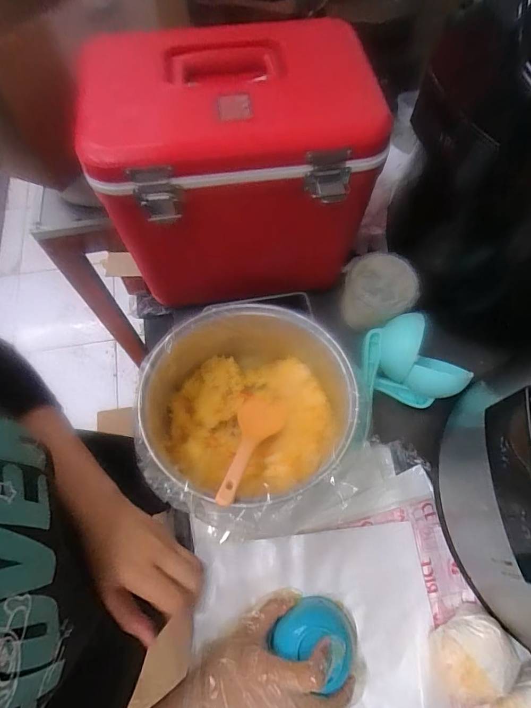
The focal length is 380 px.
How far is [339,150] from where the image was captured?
374 mm

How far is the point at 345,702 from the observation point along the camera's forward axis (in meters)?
0.364

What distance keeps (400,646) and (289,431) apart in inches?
10.34

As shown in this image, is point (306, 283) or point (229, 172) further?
point (306, 283)

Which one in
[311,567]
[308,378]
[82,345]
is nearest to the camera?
[311,567]

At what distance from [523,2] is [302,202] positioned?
0.222 meters

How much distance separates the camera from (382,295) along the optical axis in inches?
20.87

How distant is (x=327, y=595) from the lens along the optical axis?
0.437 m

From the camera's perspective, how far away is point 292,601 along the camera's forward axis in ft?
1.393

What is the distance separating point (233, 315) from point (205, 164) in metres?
0.171

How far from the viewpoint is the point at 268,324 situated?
48.2 centimetres

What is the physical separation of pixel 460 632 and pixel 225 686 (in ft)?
0.803

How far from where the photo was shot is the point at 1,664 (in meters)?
0.207

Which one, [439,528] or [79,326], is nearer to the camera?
[439,528]

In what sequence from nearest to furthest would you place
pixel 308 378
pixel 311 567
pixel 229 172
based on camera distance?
pixel 229 172 < pixel 311 567 < pixel 308 378

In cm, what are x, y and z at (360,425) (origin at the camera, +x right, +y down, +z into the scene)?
(12.8, 9.6, 50.5)

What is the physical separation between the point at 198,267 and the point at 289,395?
0.219m

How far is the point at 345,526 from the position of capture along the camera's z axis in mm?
464

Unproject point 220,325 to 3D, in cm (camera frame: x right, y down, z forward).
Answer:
(-5.7, -3.7, 48.0)

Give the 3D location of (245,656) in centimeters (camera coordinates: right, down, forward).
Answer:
(-2.0, 30.0, 37.4)

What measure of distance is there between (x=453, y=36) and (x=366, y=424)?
0.411 m

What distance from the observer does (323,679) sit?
34.2 centimetres
